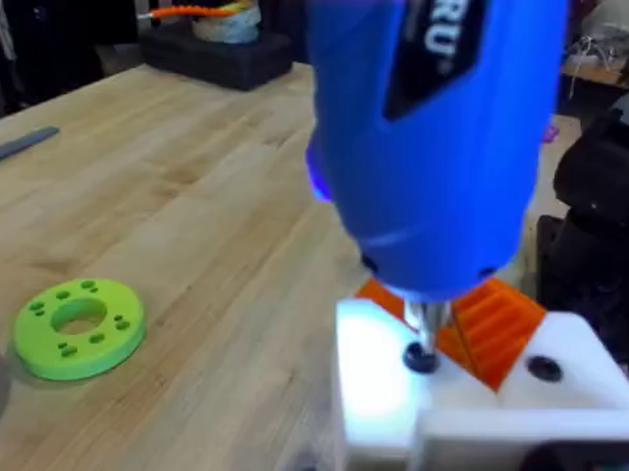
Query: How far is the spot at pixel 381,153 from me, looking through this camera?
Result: ~8.7 cm
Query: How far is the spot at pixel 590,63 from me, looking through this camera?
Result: ~166.8 cm
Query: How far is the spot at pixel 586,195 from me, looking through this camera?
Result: ~38.1 cm
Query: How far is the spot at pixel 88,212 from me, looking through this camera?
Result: ~49.0 cm
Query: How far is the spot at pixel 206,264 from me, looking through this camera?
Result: ~43.7 cm
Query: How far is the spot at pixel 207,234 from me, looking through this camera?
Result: ~47.5 cm
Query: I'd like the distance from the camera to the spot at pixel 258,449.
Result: ~29.8 cm
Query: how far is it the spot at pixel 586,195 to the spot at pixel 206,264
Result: ~32.7 cm
